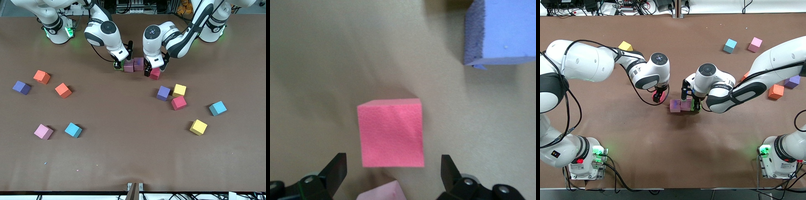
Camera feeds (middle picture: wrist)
(1) up or down, end-effector frame, gripper line to the red foam cube at (391, 133), how far
Solution: up by 0.034 m
